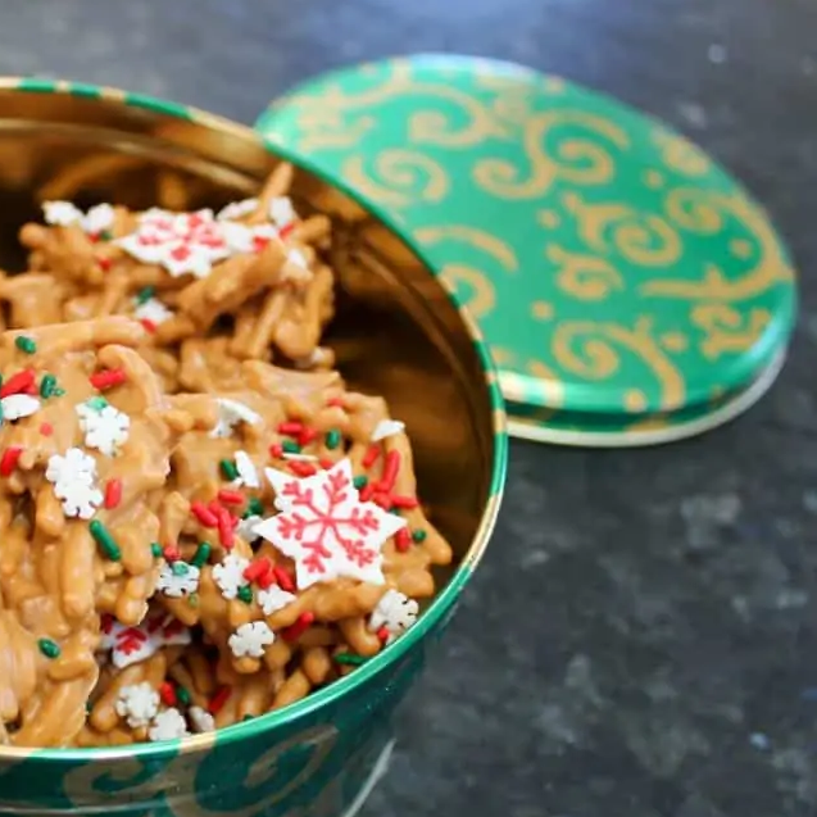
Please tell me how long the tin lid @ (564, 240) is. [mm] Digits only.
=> 162
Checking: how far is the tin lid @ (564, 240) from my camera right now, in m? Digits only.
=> 0.672
